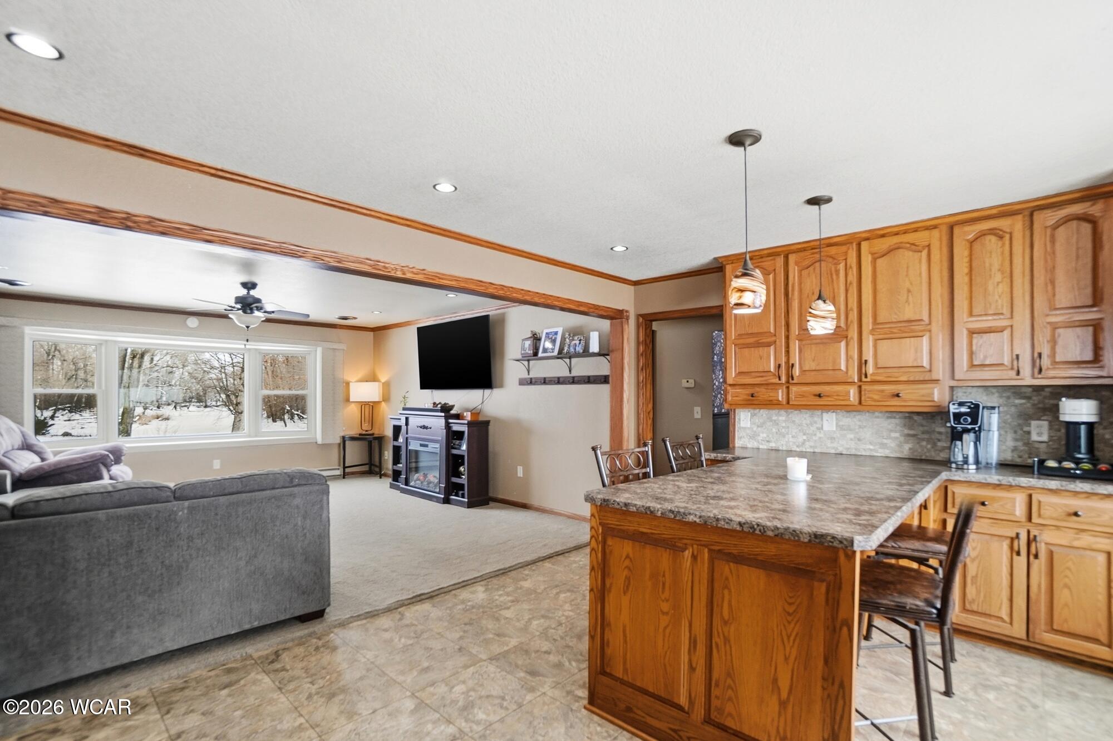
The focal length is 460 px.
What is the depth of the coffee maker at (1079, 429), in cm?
253.0
